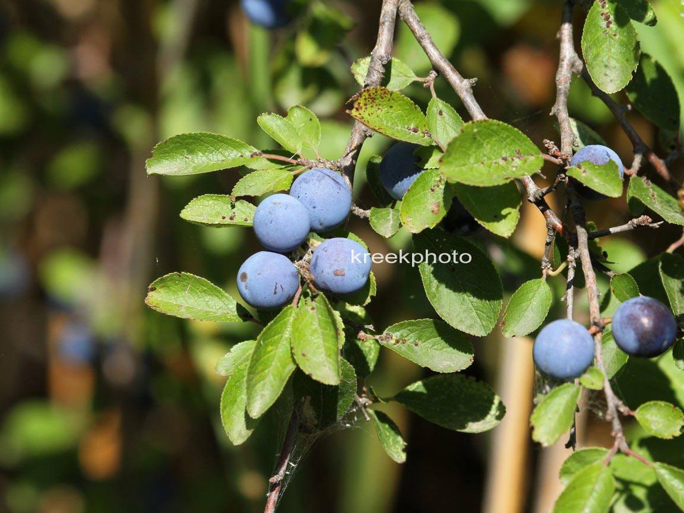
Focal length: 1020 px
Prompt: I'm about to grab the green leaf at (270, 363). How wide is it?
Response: approx. 0.4 inches

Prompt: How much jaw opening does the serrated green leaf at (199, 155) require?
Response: approx. 0.4 inches

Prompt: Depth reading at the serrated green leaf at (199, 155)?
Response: approx. 9.1 inches

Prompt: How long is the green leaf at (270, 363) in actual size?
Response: approx. 1.0 inches

